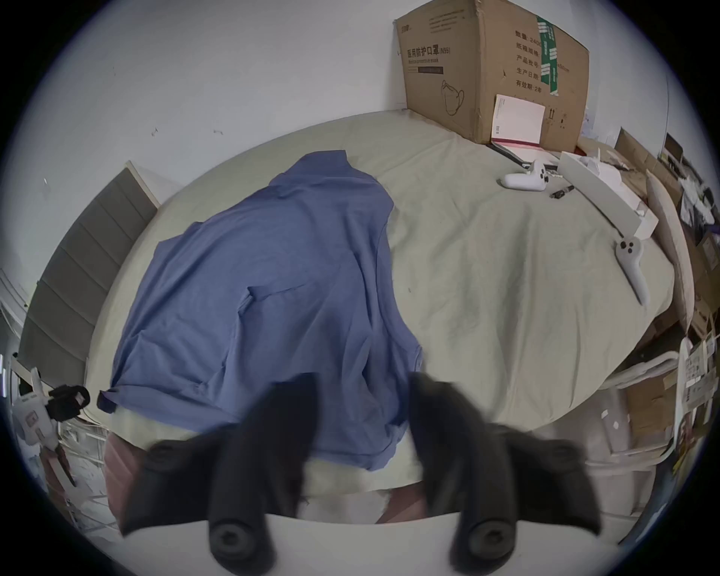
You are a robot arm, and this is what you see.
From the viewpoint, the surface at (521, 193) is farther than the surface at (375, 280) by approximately 6.9 cm.
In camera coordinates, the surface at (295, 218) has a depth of 32.7 cm.
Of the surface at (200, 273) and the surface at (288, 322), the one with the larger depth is the surface at (200, 273).
